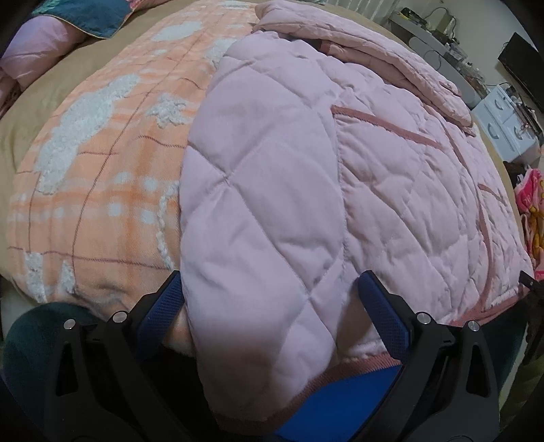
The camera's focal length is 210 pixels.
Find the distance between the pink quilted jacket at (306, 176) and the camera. 9.9 cm.
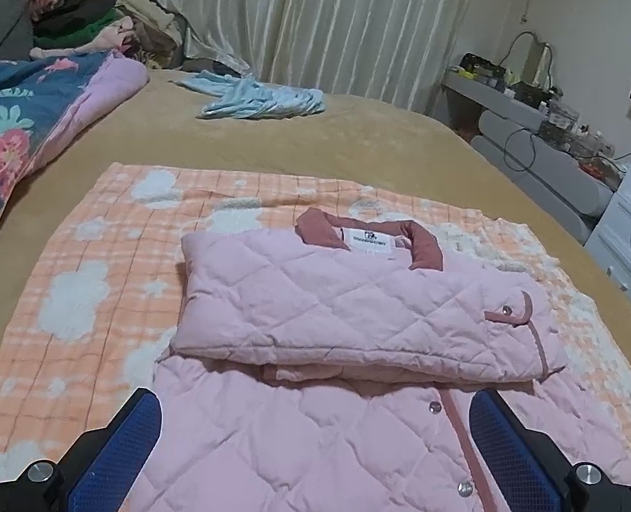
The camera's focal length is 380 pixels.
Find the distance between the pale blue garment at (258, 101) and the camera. 113.0 cm.
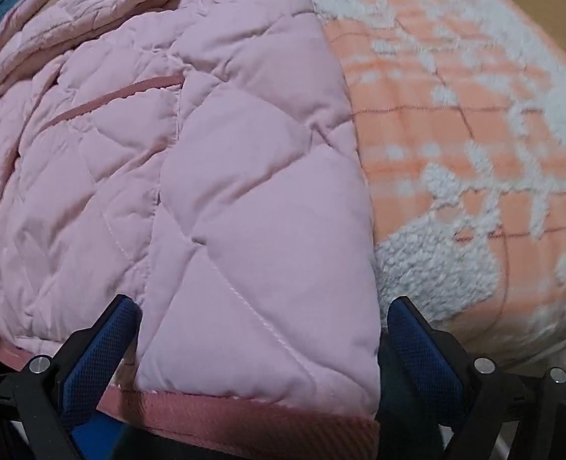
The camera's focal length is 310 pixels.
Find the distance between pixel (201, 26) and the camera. 17.9 cm.
